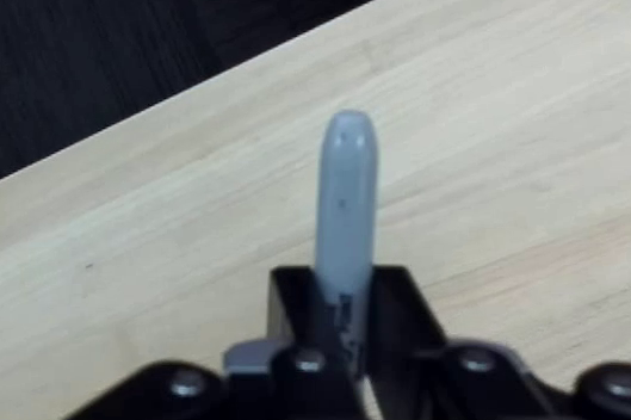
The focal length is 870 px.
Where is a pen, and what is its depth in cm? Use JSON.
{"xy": [347, 190], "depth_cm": 16.1}
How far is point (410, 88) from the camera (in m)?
0.299
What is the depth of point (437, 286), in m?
0.295
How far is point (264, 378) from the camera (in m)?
0.132
